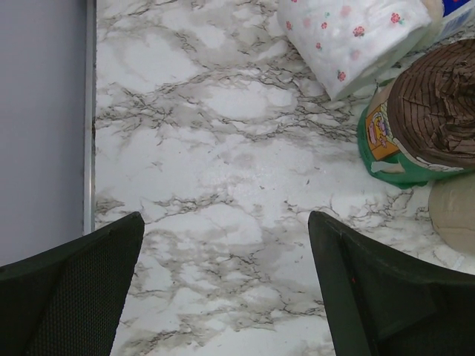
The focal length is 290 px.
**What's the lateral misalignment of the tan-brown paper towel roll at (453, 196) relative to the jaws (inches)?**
right: 8.6

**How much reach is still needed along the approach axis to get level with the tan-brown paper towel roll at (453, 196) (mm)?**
89

